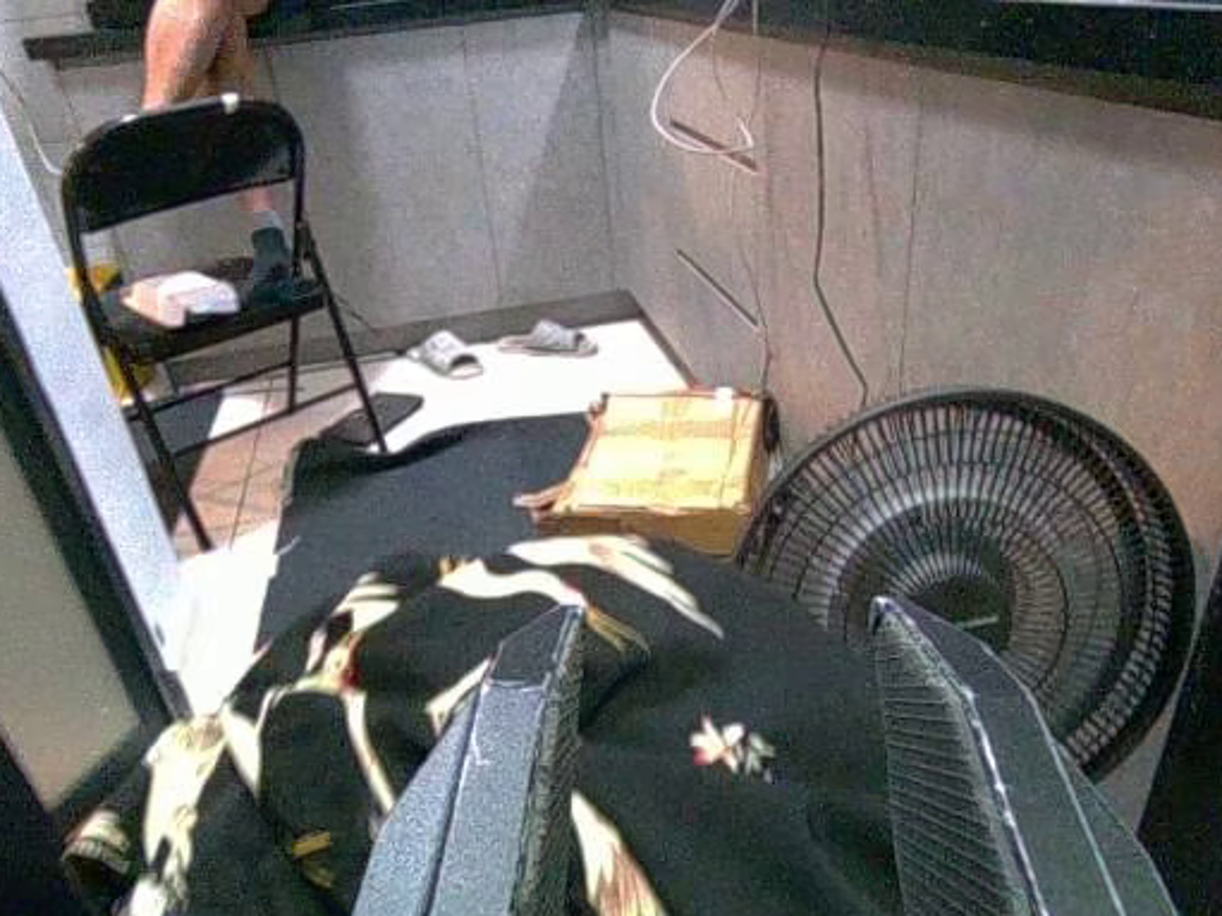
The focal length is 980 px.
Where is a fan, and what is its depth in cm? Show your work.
Position in the image: (988, 505)
Opposite edges: (814, 445), (1187, 650)
Size in the image = sqrt((1187 - 814)^2 + (650 - 445)^2) = 426 px
Actual size: about 30.2 cm
Depth = focal length * actual size / size in the image = 980 * 30.2 / 426 = 69.5 cm
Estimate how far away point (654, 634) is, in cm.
42.5
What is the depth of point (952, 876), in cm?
8.0
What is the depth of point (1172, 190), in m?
0.681
